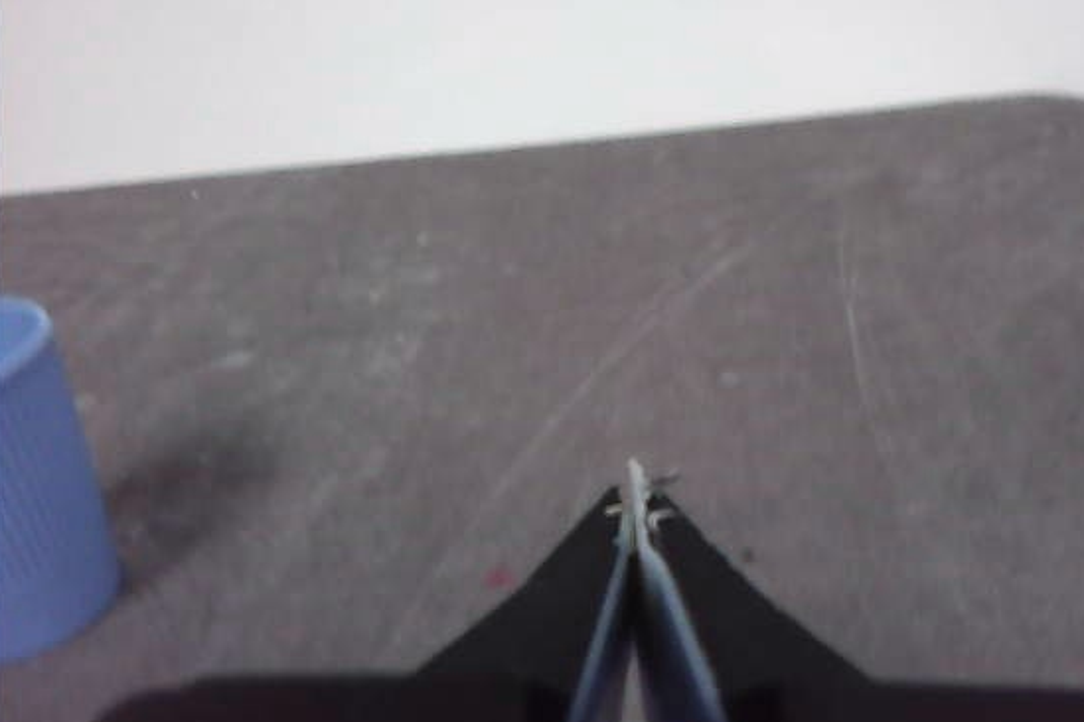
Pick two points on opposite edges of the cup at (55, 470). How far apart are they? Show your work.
Real size ≈ 10.3 cm
Endpoints: (55, 344), (55, 644)
Size in the image = 644 - 344 = 300 px
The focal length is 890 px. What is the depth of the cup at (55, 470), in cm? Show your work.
Distance from the camera = focal length × real size / size in the image = 890 × 10.3 / 300 = 30.6 cm
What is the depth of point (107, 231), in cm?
65.6
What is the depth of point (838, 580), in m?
0.31
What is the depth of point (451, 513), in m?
0.35
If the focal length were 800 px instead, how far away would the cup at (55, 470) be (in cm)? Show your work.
Distance from the camera = focal length × real size / size in the image = 800 × 10.3 / 300 = 27.5 cm
